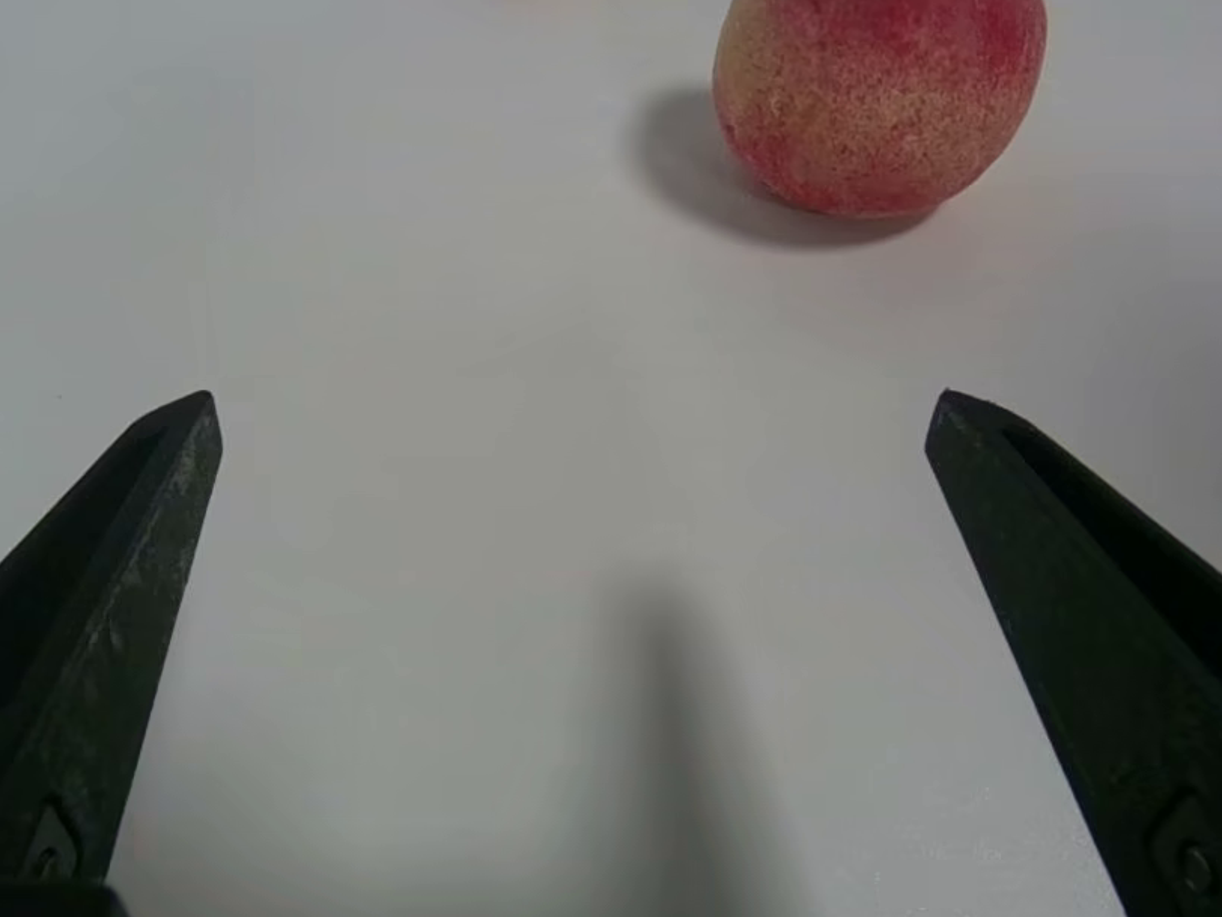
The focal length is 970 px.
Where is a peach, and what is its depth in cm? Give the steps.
Location: (878, 53)
Edge pixels: (715, 57), (1043, 57)
Apparent size = 1043 − 715 = 328 px
Real size ≈ 7.3 cm
Depth = focal length × real size ÷ apparent size = 970 × 7.3 ÷ 328 = 21.6 cm
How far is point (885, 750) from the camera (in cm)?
17.3
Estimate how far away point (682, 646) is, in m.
0.189
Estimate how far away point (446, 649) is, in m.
0.195
